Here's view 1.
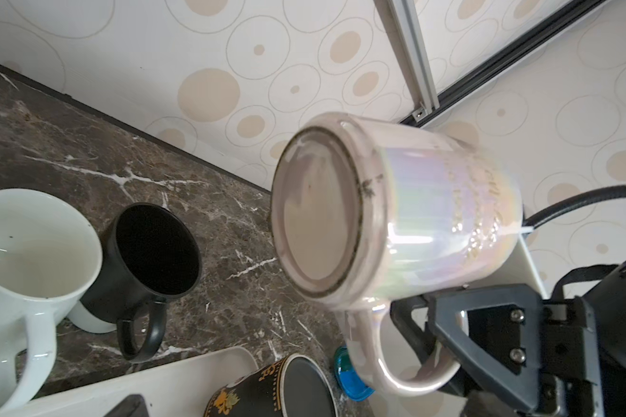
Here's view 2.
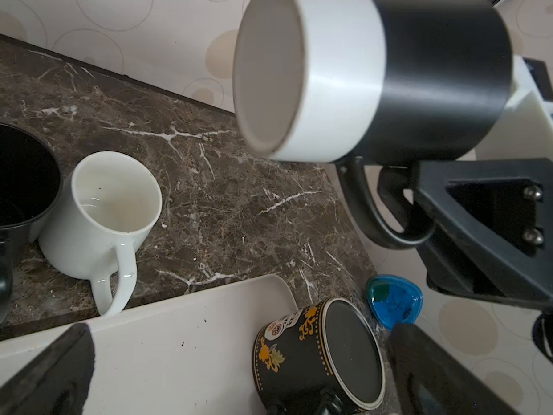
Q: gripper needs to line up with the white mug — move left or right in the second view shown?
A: left
